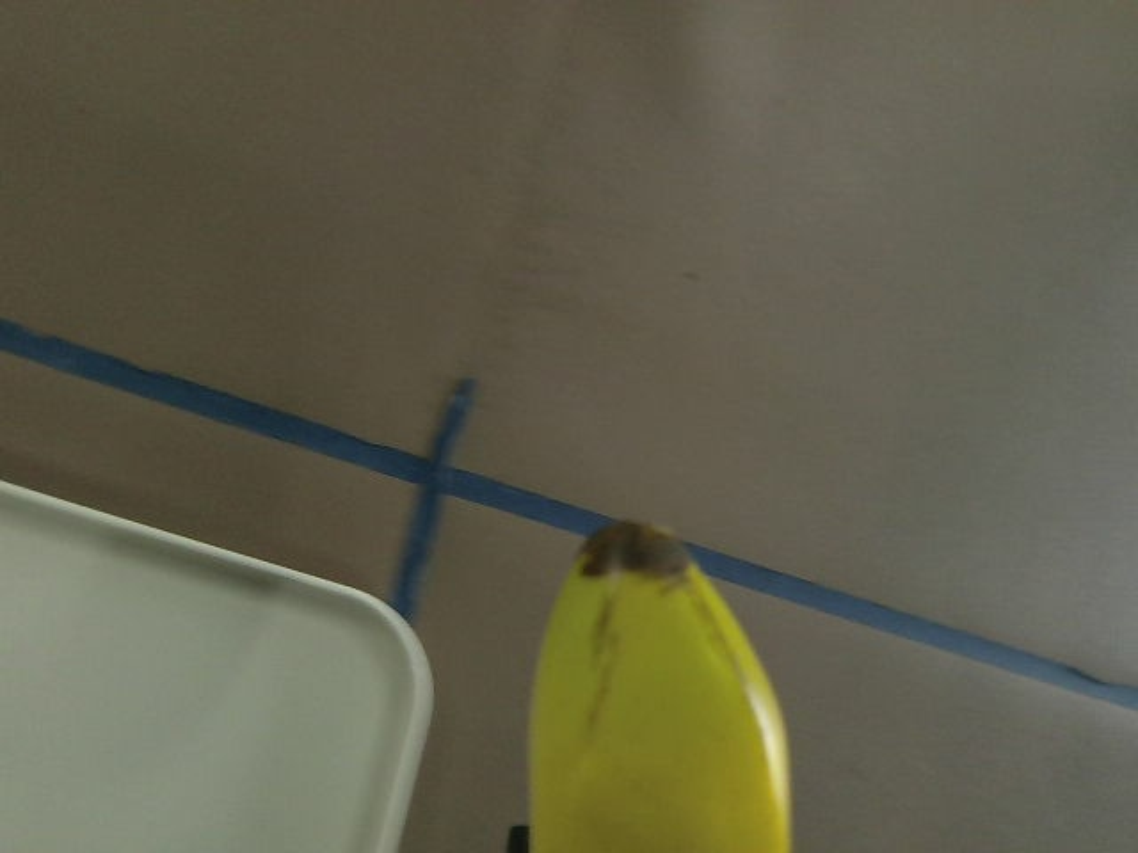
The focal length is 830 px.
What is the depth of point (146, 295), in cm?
28.2
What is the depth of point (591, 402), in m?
0.319
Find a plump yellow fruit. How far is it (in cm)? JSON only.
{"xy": [658, 736], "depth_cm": 12.1}
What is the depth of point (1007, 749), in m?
0.348
